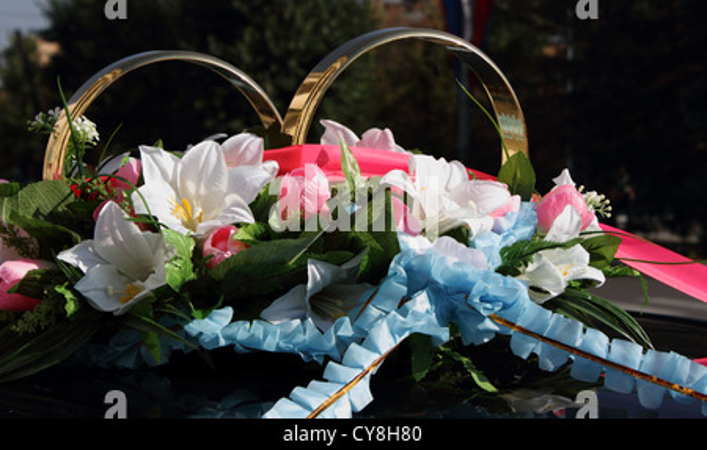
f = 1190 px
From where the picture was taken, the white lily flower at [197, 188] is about 1.202 m away.
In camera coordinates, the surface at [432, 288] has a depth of 1.104 m.
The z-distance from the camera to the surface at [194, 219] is 1.188 m.
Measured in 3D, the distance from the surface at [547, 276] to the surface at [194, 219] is 0.355 m.
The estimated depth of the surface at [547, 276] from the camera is 1.165 m.
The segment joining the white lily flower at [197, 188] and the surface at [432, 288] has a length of 0.270 m.
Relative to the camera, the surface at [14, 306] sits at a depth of 1.168 m.
